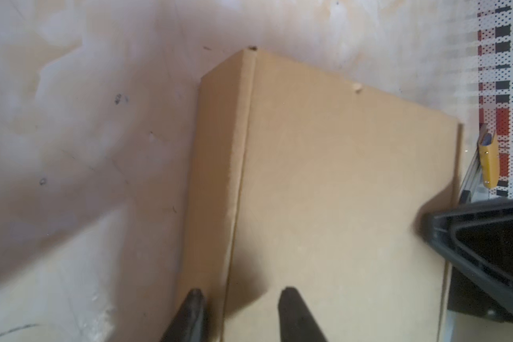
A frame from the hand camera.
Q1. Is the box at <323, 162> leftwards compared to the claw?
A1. no

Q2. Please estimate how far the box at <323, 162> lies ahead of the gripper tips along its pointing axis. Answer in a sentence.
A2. The approach-axis offset between the TCP and the box at <323, 162> is 1.6 in.

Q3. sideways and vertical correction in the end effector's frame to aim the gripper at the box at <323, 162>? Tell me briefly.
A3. Shift 1.4 in to the right and 1.2 in up.

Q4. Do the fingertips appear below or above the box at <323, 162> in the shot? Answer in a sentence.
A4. In the shot, the fingertips are below the box at <323, 162>.

